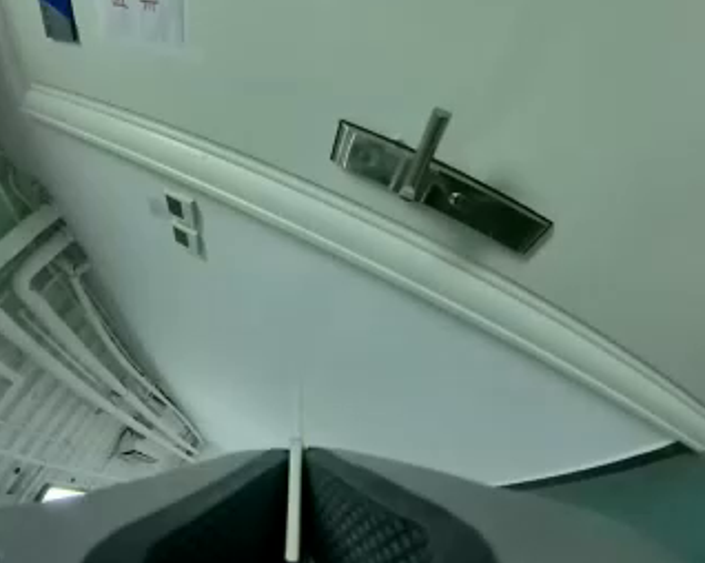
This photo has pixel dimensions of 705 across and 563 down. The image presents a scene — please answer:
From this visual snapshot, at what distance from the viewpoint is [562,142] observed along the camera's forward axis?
394 millimetres

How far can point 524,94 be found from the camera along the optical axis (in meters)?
0.370

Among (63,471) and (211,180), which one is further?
(63,471)

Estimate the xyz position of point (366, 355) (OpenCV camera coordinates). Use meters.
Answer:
(0.043, 0.210, 0.938)

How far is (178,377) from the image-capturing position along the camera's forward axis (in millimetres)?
2160

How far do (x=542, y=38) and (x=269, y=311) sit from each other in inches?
35.26

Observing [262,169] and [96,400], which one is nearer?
[262,169]

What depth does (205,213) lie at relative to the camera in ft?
2.500

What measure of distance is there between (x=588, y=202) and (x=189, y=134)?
0.708 metres

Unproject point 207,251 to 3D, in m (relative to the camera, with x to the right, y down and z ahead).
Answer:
(-0.408, -0.086, 0.880)

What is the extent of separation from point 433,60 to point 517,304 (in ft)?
1.428

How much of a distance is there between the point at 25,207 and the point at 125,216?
2.301ft

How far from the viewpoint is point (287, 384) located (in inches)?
53.74

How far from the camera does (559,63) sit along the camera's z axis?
0.328 meters

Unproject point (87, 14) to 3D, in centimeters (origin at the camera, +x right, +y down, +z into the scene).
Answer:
(-49.8, -53.9, 42.3)

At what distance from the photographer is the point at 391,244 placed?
610 millimetres

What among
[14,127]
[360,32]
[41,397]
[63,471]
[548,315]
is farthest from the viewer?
[63,471]

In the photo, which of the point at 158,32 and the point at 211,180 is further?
the point at 211,180

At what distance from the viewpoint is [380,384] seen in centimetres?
102.8

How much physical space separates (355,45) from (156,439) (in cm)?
405.7

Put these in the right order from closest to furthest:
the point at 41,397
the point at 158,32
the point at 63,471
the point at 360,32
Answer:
the point at 360,32
the point at 158,32
the point at 41,397
the point at 63,471

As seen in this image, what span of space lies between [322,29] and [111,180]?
78.7 centimetres

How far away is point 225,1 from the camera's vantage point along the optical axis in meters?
0.380
